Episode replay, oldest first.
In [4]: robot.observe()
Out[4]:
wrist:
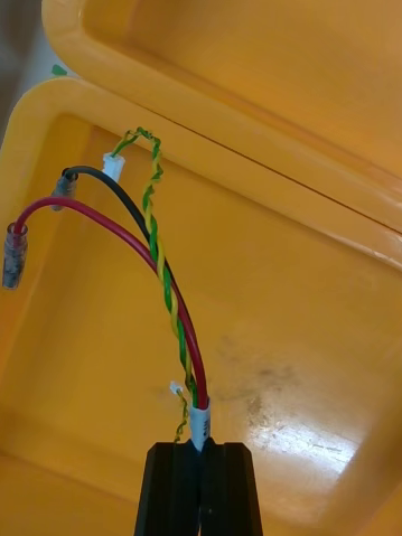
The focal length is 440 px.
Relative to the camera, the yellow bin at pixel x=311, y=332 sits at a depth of 287 millimeters.
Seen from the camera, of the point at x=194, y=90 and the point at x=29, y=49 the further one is the point at x=29, y=49.
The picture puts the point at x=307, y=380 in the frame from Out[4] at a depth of 302 millimeters.
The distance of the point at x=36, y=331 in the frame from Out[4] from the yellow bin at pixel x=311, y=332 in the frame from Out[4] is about 180 millimeters.
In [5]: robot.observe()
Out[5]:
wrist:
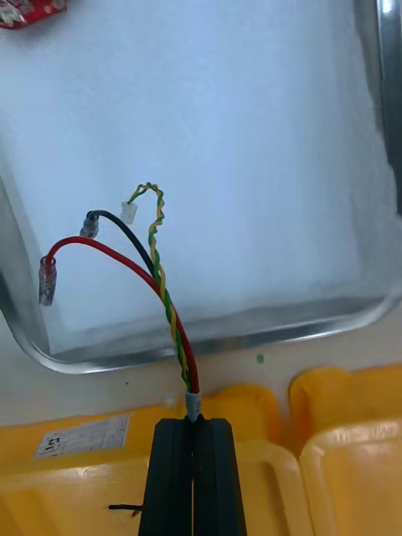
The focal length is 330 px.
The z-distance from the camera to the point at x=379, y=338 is 239 millimeters.
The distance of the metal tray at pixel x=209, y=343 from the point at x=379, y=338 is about 125 millimeters.
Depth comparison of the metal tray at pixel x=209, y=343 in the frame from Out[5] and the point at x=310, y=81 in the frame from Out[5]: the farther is the metal tray at pixel x=209, y=343 in the frame from Out[5].
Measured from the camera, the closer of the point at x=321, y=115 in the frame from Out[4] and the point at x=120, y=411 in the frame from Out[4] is the point at x=321, y=115 in the frame from Out[4].
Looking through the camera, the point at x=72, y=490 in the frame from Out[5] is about 307 millimeters away.
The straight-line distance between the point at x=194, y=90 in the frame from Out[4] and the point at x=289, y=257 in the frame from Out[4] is 126 millimeters.
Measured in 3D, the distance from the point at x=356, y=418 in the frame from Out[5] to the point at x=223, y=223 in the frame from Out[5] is 147 millimeters.
